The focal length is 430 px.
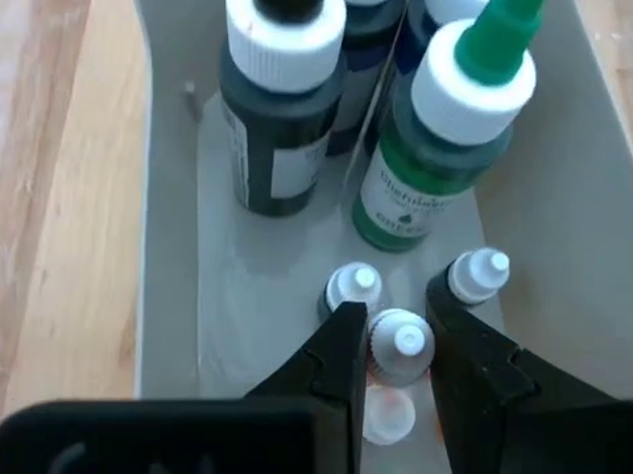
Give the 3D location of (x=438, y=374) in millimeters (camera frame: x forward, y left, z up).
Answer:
(86, -25, -29)

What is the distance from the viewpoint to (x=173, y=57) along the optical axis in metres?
0.151

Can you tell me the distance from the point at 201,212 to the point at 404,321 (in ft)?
0.374

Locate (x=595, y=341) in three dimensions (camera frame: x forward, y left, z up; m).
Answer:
(0.128, -0.089, -0.033)

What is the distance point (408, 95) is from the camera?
11.2cm

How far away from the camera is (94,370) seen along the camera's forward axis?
16.0cm

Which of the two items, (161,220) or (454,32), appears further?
(161,220)

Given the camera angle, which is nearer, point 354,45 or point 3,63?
point 354,45

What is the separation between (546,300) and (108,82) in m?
0.206

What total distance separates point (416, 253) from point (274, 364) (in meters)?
0.074

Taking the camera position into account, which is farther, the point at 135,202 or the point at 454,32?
the point at 135,202

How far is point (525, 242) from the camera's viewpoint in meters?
0.160

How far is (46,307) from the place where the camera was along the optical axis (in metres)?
0.166

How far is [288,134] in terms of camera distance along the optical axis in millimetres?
120

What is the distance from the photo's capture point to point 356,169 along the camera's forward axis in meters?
0.192

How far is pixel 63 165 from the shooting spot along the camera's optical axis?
0.185 metres

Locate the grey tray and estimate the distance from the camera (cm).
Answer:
(168,263), 13.7 cm

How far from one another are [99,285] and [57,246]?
0.023 meters

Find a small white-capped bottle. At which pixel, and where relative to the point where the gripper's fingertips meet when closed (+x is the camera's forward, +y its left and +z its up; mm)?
[400, 339], offset (-20, 3, -2)
